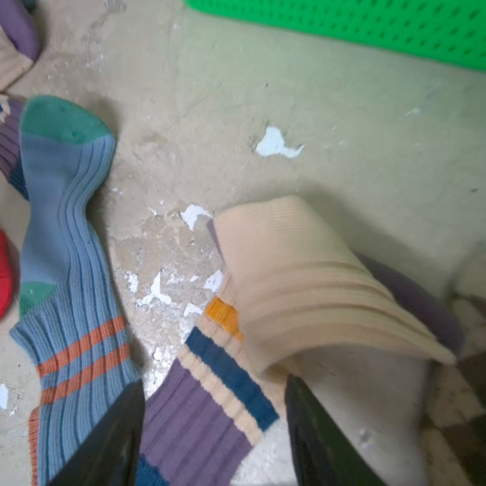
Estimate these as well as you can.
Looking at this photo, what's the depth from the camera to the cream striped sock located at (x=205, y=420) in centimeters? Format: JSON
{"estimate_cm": 16.0}
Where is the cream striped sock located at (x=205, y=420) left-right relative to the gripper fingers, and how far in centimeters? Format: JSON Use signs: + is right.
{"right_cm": -0.5}
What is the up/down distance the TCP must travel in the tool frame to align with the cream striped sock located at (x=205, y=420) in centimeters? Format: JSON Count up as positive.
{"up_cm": -7.1}
